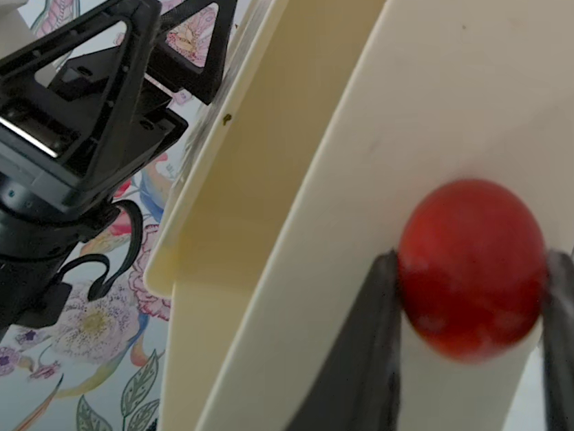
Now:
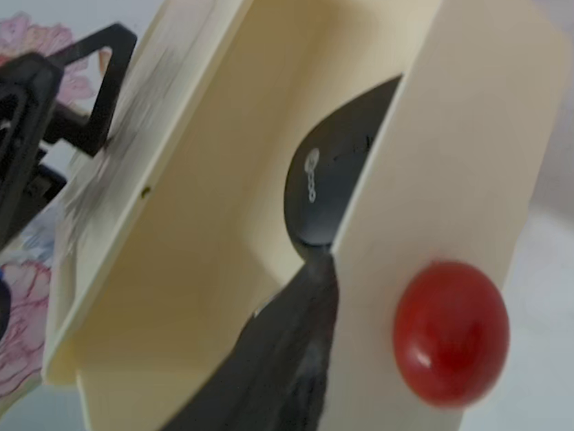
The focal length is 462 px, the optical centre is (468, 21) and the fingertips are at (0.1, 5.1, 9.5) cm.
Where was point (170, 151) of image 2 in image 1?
[253, 85]
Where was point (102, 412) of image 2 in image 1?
[186, 321]
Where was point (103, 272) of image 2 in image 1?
[193, 190]
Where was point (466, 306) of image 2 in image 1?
[490, 233]
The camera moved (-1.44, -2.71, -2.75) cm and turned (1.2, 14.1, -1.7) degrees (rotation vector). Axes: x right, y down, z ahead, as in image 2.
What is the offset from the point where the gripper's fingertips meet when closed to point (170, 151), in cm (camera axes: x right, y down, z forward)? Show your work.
In image 1: (253, 85)
Lens distortion: small
With the camera's turn undone = (253, 85) rotated by (-1.2, -14.1, 1.7) degrees = (90, 97)
Shift in x = 90 - 170 = -80 px
Pixels from centre = 90 - 468 = -378 px
Depth = (focal length * move right - pixels from centre * move ahead) / shift = (462 * (-1.44) - (-378) * (-2.75)) / (-80) = (-665.28 - 1039.5) / (-80) = -1704.78 / (-80) = 21.3 cm
Right of the camera: about -13.8 cm
Down from the camera: about 5.6 cm
Offset = (right, down, depth) - fingertips = (-13.8, 5.6, 21.3) - (0.1, 5.1, 9.5) = (-13.9, 0.5, 11.8) cm
Is that point where the fingertips would close? no
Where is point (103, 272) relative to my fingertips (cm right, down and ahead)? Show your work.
In image 1: (193, 190)
Lens distortion: small
With the camera's turn undone = (193, 190) rotated by (-1.2, -14.1, 1.7) degrees = (-2, 227)
Shift in x = -2 - 103 = -105 px
Pixels from centre = -2 - 468 = -470 px
Depth = (focal length * move right - pixels from centre * move ahead) / shift = (462 * (-1.44) - (-470) * (-2.75)) / (-105) = (-665.28 - 1292.5) / (-105) = -1957.78 / (-105) = 18.6 cm
Right of the camera: about -14.7 cm
Down from the camera: about 9.4 cm
Offset = (right, down, depth) - fingertips = (-14.7, 9.4, 18.6) - (0.1, 5.1, 9.5) = (-14.8, 4.3, 9.1) cm
Is that point where the fingertips would close? no
